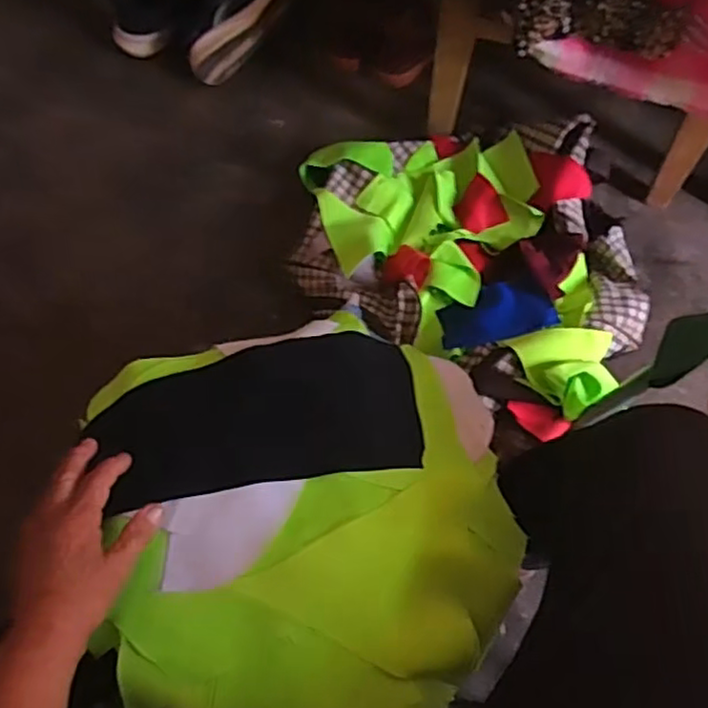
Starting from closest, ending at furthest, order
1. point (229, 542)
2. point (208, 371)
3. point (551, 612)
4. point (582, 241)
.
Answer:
point (551, 612), point (229, 542), point (208, 371), point (582, 241)

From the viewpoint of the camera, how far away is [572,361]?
2.833ft

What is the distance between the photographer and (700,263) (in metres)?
1.04

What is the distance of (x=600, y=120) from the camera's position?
1162mm

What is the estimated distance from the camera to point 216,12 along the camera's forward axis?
3.620 ft

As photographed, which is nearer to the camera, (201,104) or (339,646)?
(339,646)

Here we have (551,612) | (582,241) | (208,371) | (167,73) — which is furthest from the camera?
(167,73)

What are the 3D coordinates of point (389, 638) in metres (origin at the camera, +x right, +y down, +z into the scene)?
(0.026, 0.210, 0.484)

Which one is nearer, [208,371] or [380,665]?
[380,665]

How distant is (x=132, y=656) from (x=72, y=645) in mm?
85

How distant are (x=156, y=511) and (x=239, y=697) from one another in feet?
0.50

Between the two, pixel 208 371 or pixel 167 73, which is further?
pixel 167 73

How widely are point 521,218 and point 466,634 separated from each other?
0.64m

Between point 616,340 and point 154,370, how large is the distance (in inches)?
24.64

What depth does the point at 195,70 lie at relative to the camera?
111.3 centimetres

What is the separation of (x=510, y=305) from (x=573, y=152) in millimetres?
247

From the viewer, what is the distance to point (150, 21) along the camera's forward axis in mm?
1116

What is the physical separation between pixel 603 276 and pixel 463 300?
0.674 ft

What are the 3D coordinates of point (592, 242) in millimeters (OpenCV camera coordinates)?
(335, -156, 967)

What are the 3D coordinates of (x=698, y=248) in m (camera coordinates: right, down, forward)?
(0.526, -0.160, 1.052)

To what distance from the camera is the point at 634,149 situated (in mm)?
1155

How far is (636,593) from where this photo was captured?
440 millimetres

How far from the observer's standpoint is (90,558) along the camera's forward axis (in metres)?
0.44
